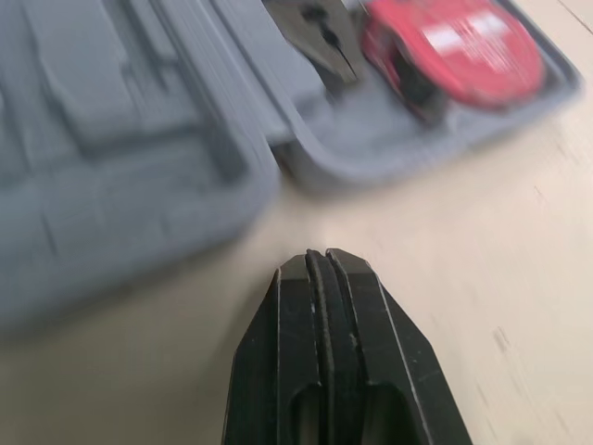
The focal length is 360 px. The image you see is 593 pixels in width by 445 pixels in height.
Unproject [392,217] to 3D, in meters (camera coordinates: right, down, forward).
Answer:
(0.030, -0.003, 0.115)

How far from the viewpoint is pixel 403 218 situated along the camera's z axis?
116 mm

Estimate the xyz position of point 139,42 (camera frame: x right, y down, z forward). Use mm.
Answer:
(-43, -50, 98)

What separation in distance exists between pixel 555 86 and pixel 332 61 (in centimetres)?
8.5

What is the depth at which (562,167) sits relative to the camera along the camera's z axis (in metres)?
0.143

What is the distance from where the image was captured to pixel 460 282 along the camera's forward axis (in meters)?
0.112

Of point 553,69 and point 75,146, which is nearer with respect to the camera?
point 75,146

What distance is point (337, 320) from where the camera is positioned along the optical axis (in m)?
0.065

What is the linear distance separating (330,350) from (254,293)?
3.8 cm

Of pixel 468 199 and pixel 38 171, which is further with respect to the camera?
pixel 468 199

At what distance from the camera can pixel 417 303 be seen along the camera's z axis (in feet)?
0.346

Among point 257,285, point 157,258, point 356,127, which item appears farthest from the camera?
point 356,127

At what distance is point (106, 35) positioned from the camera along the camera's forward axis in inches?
3.75

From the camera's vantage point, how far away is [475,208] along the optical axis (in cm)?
12.4

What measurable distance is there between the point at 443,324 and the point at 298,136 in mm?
67

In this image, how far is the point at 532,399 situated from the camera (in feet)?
0.330

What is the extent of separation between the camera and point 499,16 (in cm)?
13.1

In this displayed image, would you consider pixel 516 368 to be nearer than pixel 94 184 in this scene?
No

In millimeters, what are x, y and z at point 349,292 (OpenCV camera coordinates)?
(10, 13, 70)

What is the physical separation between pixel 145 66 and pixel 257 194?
49 mm

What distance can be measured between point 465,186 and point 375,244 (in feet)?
0.143

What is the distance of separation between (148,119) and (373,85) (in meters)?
0.075

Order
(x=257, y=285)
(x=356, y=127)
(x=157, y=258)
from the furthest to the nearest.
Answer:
(x=356, y=127), (x=257, y=285), (x=157, y=258)
